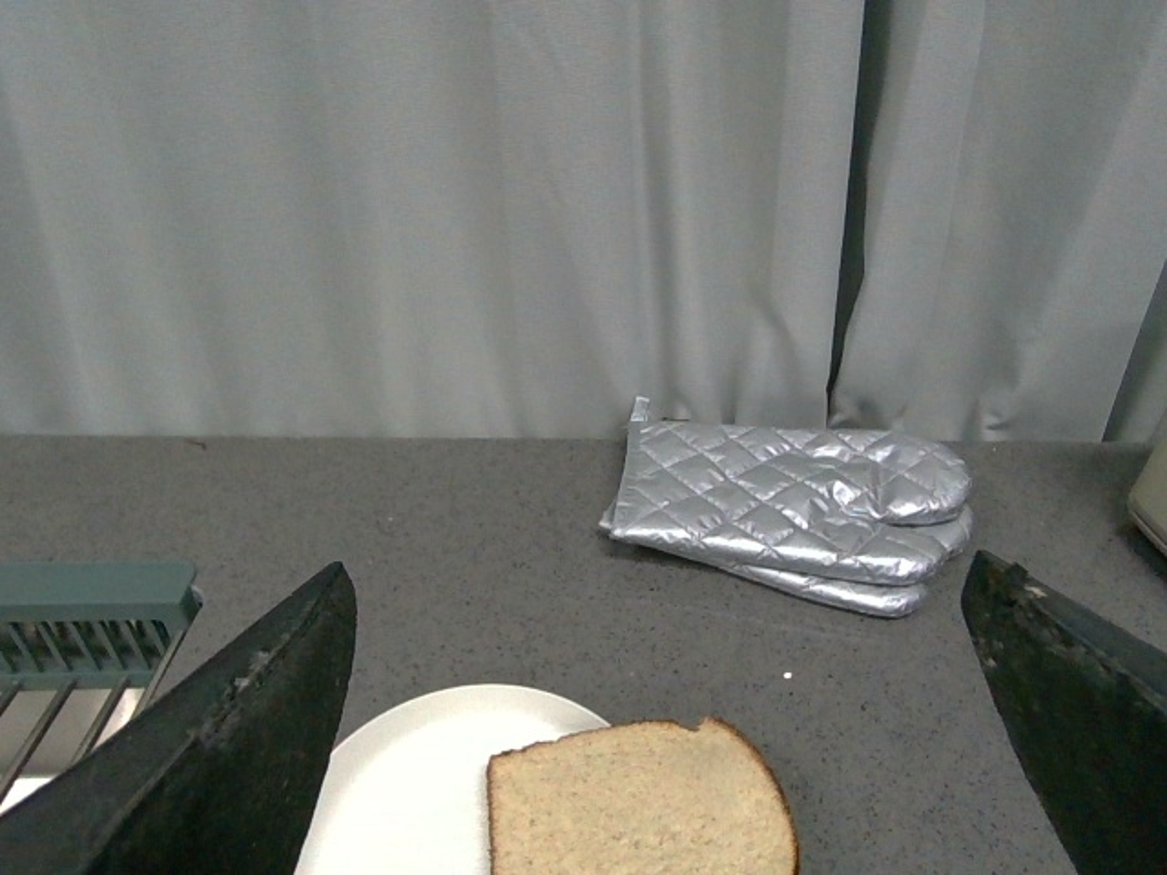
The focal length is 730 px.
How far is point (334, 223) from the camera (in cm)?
53.8
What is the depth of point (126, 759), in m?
0.06
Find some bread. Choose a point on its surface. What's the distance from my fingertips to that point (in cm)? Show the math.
Where the fingertips would meet: pixel (656, 580), depth ≈ 10.2 cm
Bread: pixel (653, 797), depth ≈ 33.1 cm
Ahead = object depth - fingertip depth = 33.1 - 10.2 = 22.9 cm
Right of the fingertips ≈ 2.2 cm
Down from the fingertips ≈ 14.1 cm
Distance = √(ahead² + right² + down²) = √(22.9² + 2.2² + 14.1²) = 27.0 cm
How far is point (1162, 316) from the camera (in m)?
0.60
